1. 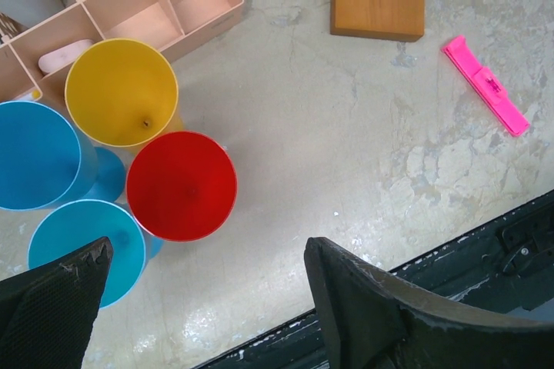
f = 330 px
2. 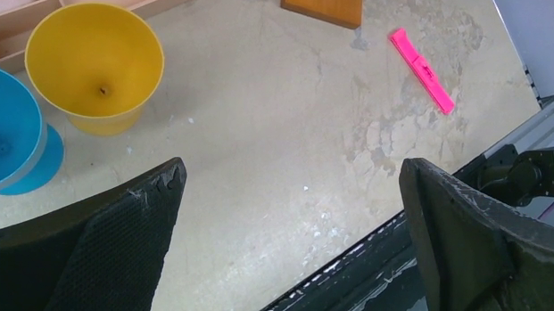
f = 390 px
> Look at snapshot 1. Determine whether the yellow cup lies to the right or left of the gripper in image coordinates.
left
